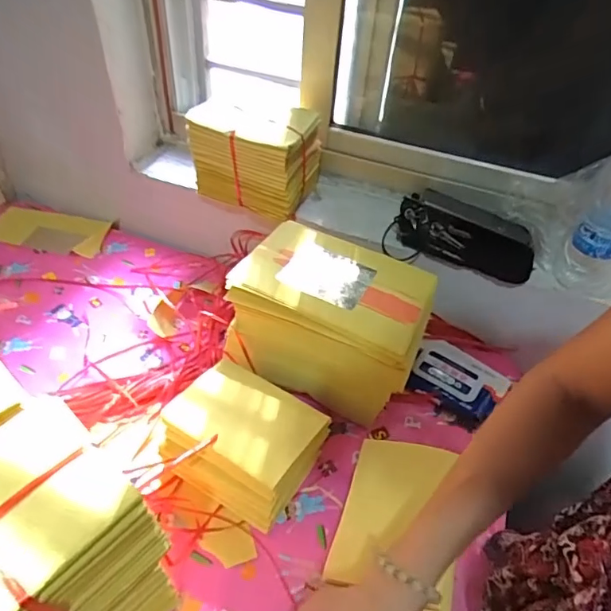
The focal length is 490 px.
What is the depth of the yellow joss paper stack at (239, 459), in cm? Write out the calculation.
Endpoints: (167, 404), (299, 489)
Real size ~ 19.0 cm
Apparent size = sqrt((299 - 167)**2 + (489 - 404)**2) = 157 px
Distance = focal length * real size / apparent size = 490 * 19.0 / 157 = 59.3 cm
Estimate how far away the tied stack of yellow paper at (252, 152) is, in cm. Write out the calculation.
Endpoints: (189, 149), (321, 149)
Real size ~ 20.4 cm
Apparent size = 321 - 189 = 132 px
Distance = focal length * real size / apparent size = 490 * 20.4 / 132 = 75.7 cm
